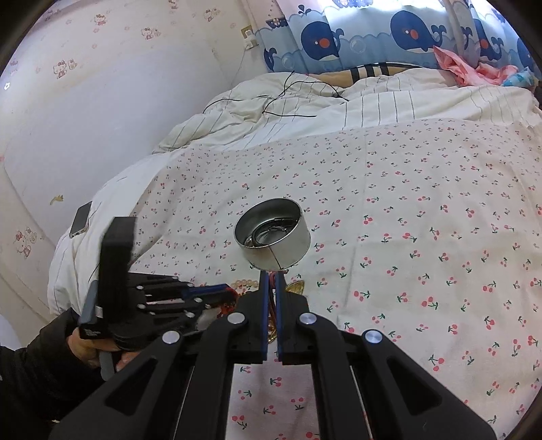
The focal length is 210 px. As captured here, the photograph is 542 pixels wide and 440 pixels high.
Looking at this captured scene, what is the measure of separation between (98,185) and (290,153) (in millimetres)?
770

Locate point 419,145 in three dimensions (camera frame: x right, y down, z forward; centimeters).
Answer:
(30.4, -17.0, 32.8)

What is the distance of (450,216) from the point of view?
0.19 m

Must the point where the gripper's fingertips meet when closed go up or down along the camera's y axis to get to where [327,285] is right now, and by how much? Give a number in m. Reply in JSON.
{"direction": "down", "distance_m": 0.030}

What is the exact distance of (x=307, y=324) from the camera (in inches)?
2.92

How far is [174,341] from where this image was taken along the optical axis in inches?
2.46

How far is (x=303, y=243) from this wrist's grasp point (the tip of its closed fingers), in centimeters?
14.9

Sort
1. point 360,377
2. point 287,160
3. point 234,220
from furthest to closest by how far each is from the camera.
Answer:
1. point 287,160
2. point 234,220
3. point 360,377

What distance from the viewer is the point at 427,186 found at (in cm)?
24.6

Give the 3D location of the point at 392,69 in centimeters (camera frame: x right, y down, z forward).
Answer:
(55.9, -73.1, 63.3)

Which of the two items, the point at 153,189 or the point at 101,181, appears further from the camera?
the point at 101,181

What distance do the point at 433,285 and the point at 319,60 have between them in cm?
110.8

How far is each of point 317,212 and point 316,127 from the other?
0.39 meters

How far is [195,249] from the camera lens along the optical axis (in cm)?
39.4

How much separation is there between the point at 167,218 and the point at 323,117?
0.56 meters

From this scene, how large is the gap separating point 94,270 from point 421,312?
22.76 inches

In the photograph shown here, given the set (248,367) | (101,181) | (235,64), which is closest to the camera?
(248,367)

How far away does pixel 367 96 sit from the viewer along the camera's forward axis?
53.5 cm

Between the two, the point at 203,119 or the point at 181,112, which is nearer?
the point at 203,119

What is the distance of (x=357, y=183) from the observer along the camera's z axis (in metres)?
0.33

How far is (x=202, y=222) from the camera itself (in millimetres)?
432

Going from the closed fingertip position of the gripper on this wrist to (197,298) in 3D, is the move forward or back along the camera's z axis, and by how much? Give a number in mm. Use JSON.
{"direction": "forward", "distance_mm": 79}

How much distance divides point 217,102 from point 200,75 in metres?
0.33

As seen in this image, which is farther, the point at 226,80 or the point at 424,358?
the point at 226,80

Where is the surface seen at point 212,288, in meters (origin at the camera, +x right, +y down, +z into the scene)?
(-0.071, 0.073, 0.233)

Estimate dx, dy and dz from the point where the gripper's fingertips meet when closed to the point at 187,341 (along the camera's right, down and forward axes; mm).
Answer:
(-34, 8, -61)

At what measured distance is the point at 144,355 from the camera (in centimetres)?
5.3
